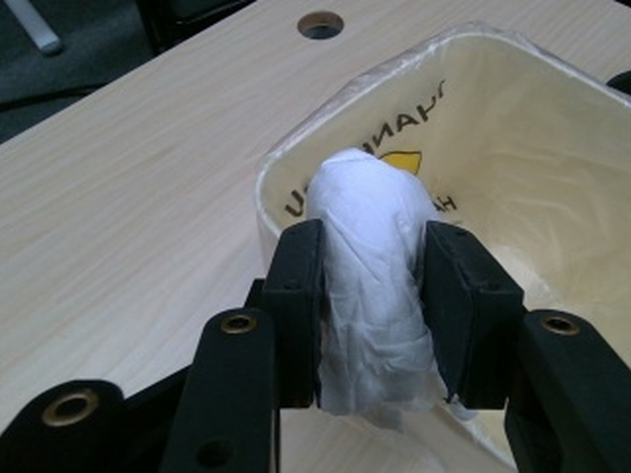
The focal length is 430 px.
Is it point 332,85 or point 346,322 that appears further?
point 332,85

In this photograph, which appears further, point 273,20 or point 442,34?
point 273,20

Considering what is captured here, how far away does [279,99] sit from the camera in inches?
16.17

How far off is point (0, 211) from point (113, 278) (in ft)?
0.417

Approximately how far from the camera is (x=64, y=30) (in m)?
1.591

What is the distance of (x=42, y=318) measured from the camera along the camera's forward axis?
31.5 centimetres

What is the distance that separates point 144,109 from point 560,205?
36.6 centimetres

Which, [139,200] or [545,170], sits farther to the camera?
[139,200]

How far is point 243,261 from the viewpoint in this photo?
0.324 metres

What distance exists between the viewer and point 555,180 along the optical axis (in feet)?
0.764

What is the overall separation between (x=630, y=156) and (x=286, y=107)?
0.289 m

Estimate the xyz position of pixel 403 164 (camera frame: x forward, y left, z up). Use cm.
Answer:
(26.1, -5.4, 4.4)

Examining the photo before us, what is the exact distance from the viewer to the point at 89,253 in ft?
1.114

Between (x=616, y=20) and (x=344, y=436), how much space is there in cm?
50.7

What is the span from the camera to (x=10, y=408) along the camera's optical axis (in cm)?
28.4

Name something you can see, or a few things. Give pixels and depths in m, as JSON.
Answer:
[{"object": "white paper wad", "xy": [369, 286], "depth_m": 0.098}]

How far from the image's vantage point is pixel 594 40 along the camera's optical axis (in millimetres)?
431

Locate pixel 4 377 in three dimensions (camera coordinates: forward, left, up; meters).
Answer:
(0.295, 0.207, -0.094)
